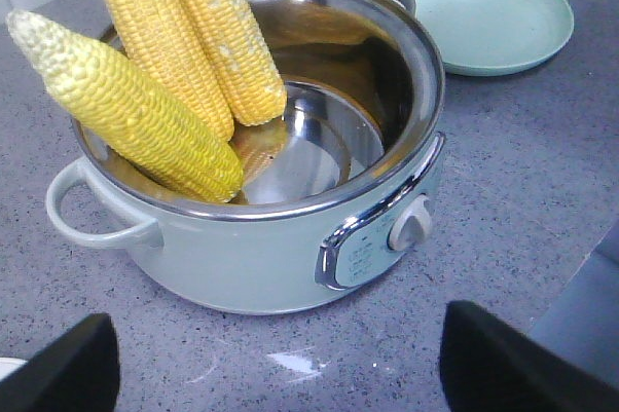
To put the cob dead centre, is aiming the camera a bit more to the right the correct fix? no
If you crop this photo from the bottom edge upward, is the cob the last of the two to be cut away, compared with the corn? yes
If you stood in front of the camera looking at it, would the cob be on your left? no
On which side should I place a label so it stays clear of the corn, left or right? right
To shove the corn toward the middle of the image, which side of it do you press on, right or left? left
